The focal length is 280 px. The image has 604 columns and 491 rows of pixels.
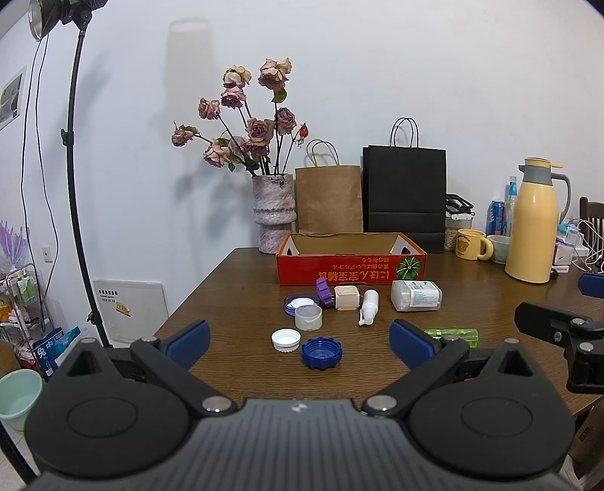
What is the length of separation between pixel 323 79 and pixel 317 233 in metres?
0.53

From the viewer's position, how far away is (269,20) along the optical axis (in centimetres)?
75.4

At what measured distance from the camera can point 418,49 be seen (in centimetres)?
75.1

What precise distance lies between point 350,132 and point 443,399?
925 mm

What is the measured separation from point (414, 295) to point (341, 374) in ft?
0.69

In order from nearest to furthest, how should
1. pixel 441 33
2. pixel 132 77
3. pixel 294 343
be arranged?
1. pixel 294 343
2. pixel 441 33
3. pixel 132 77

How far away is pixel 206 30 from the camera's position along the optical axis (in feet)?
2.52

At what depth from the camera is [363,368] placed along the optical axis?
343mm

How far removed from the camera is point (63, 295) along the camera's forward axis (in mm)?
1140

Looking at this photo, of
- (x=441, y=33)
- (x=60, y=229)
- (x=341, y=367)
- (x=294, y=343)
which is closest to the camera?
(x=341, y=367)

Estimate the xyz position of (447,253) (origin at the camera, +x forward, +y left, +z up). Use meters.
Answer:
(0.811, -0.466, -0.006)

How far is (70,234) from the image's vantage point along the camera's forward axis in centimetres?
103.3

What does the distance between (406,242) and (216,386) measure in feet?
1.95

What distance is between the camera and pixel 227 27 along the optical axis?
0.77m

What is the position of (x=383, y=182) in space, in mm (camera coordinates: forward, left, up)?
(799, -248, 207)

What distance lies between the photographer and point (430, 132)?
2.755 feet

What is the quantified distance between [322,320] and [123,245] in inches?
38.41

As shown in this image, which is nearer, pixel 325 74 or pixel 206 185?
pixel 325 74

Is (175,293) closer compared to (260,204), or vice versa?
(260,204)

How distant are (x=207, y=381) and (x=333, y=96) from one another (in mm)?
883

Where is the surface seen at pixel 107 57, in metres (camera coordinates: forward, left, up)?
(0.790, 0.852, 0.856)

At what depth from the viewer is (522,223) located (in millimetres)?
545

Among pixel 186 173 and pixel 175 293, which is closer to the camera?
pixel 186 173
